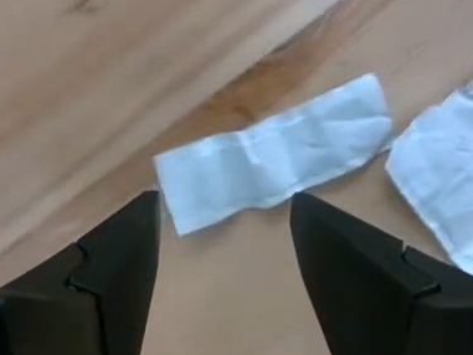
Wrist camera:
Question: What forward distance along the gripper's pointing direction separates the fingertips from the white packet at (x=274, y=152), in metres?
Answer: 0.032 m

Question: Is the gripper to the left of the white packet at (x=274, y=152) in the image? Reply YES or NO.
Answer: YES

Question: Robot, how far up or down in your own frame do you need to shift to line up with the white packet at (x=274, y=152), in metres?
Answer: up by 0.005 m

